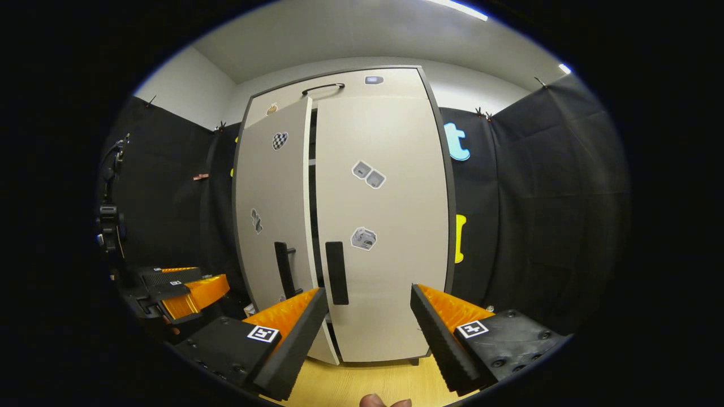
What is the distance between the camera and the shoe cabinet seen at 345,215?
Approximately 33.9 centimeters
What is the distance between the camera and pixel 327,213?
Approximately 34.1 centimeters
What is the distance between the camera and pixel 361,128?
Approximately 34.2 centimeters
